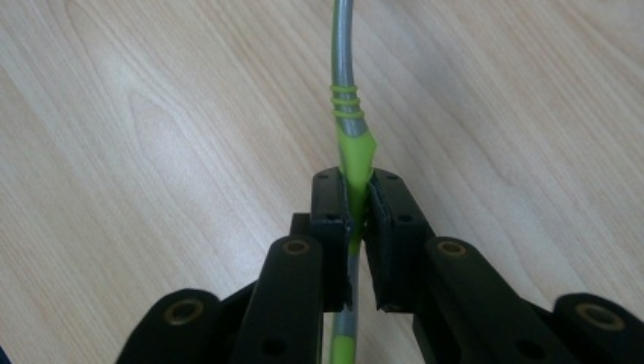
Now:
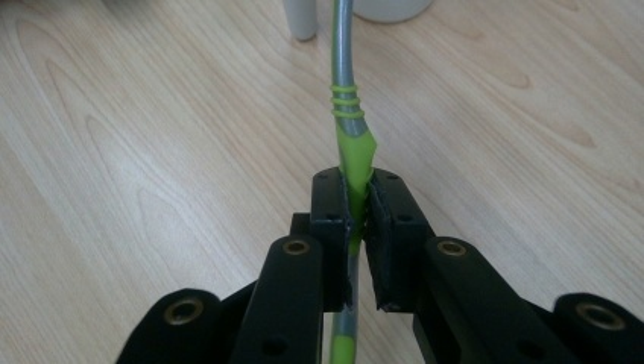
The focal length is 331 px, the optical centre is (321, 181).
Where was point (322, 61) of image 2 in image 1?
out of view
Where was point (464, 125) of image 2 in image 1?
[517, 42]
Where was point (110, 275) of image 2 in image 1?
[100, 185]
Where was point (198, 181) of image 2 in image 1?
[198, 87]
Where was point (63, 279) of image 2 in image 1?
[49, 186]
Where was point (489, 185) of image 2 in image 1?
[536, 117]
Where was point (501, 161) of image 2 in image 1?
[555, 89]
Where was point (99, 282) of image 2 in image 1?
[89, 192]
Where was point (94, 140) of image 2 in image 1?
[77, 29]
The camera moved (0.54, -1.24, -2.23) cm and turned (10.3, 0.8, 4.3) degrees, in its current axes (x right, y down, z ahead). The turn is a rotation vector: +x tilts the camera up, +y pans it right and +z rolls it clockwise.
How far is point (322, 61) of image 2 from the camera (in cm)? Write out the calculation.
In image 1: out of view, so can't triangulate
Depth ≈ 20.8 cm
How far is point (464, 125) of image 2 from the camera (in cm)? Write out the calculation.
In image 1: (517, 42)
Lens distortion: small
Corrected for the turn = (517, 42) rotated by (-10.3, -0.8, -4.3) degrees = (491, 96)
Shift in y = 96 - 125 = -29 px
Pixels from centre = 96 - 181 = -85 px
Depth = (focal length * move down - pixels from centre * move ahead) / shift = (331 * (-1.24) - (-85) * (-2.23)) / (-29) = (-410.44 - 189.55) / (-29) = -599.99 / (-29) = 20.7 cm
